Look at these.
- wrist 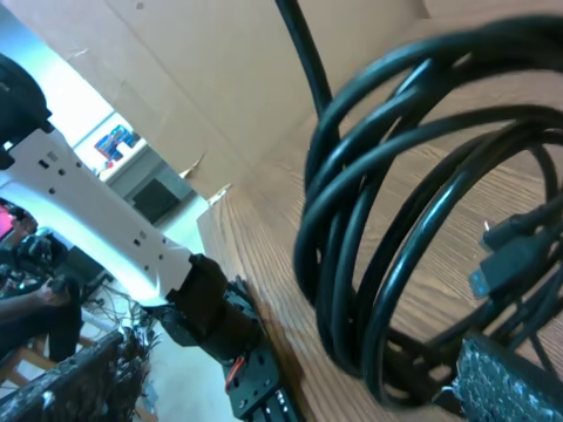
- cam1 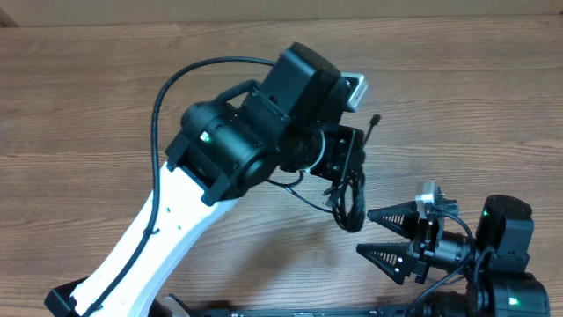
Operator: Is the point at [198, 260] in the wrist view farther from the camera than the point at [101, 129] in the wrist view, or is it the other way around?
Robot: The point at [101, 129] in the wrist view.
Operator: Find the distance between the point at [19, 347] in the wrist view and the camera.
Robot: 72.5 inches.
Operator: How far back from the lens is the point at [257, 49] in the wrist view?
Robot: 37.3 inches.
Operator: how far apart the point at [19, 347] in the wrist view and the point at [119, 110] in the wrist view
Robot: 60.0 inches.
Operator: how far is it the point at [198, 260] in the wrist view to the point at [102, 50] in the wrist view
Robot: 26.1 inches.
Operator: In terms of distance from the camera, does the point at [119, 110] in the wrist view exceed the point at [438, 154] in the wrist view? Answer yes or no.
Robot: Yes.
